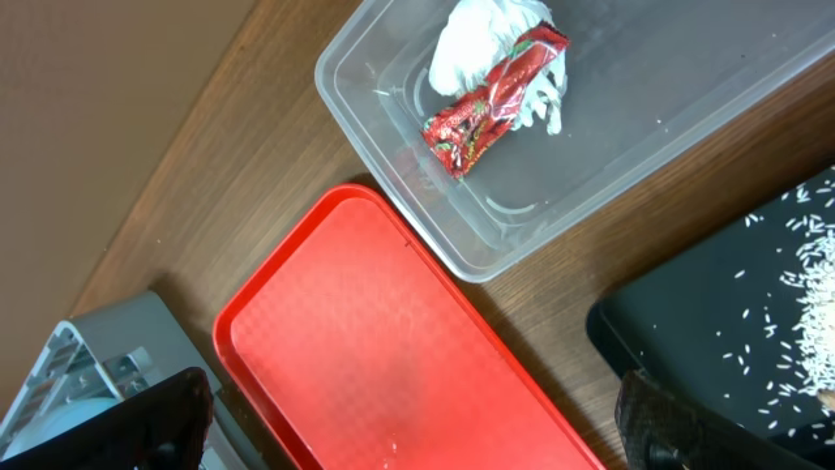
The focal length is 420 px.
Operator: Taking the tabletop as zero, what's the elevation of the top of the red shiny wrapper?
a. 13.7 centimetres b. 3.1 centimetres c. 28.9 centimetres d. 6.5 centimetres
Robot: d. 6.5 centimetres
